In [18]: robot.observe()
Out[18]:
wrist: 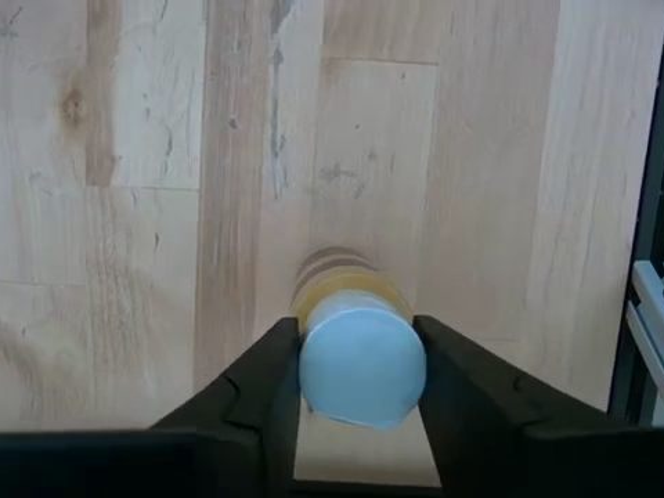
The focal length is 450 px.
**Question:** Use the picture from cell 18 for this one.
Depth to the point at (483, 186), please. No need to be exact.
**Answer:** I'd say 193 mm.

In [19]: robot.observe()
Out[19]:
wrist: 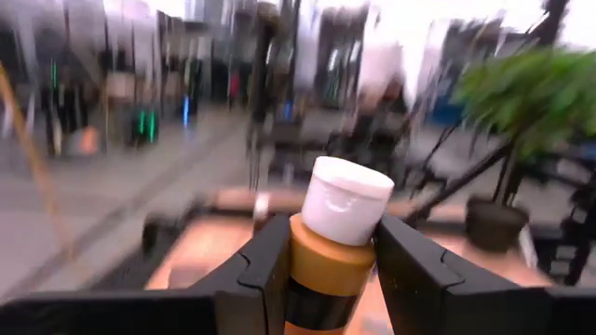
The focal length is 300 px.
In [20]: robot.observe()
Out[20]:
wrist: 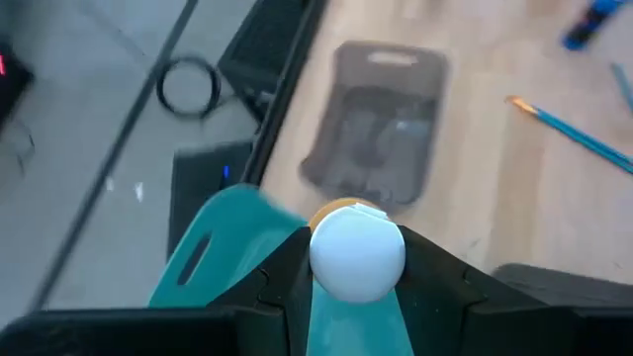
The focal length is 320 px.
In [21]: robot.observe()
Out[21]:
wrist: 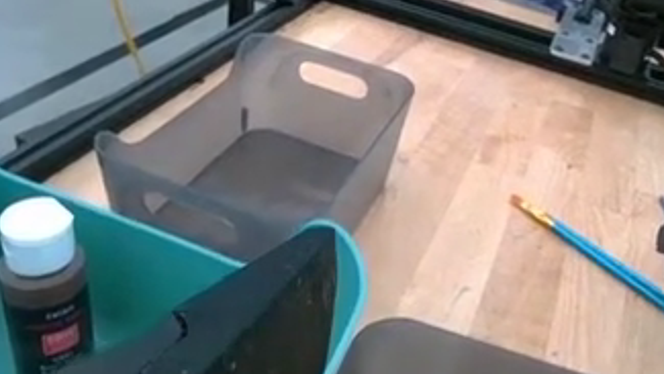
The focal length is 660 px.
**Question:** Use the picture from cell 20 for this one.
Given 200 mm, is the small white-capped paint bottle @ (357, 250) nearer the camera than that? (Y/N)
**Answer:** Y

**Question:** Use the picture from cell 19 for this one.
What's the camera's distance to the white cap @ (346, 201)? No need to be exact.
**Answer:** Maybe 87 mm.

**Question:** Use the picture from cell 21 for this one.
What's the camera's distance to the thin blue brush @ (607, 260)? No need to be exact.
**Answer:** Roughly 458 mm.

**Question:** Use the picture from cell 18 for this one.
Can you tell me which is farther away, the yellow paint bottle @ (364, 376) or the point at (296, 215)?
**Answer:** The point at (296, 215) lies farther out.

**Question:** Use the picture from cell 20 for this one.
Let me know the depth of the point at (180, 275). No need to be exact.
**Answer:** The depth is 331 mm.

